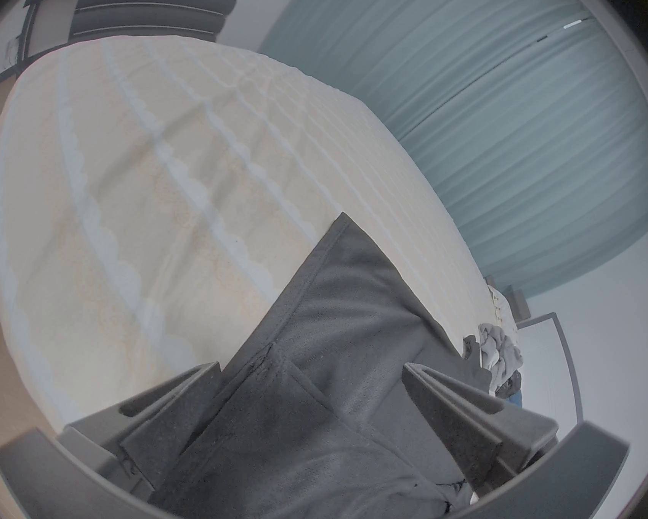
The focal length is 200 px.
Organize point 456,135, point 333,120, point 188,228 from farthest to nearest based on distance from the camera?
point 456,135 > point 333,120 > point 188,228

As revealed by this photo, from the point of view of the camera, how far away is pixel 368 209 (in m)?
0.314

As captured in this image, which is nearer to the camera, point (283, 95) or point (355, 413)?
point (355, 413)

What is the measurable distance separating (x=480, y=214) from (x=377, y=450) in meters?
1.732

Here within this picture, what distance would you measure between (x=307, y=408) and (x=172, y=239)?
147mm

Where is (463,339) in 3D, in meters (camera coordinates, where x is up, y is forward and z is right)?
(-0.182, 0.392, 0.335)

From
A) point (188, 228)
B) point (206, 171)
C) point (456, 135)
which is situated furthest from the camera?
point (456, 135)

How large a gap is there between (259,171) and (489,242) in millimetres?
1845

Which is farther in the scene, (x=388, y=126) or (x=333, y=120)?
(x=388, y=126)

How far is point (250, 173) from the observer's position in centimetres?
18.2

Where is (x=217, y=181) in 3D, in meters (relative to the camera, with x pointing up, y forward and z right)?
(0.070, 0.152, -0.092)

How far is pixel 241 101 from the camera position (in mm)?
228

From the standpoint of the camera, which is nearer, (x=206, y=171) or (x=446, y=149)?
(x=206, y=171)

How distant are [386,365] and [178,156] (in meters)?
0.278

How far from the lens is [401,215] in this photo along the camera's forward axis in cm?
41.2

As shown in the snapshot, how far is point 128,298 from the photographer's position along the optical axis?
3.14 inches

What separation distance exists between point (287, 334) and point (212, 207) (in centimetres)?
11.4

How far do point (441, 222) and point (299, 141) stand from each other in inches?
27.66

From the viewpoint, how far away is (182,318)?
0.317 feet

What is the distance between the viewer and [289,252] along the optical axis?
0.172m

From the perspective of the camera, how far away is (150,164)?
0.377 feet

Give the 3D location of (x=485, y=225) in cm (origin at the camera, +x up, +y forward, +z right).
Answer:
(28.5, 131.1, 127.9)

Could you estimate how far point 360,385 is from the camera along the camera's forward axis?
0.150 m
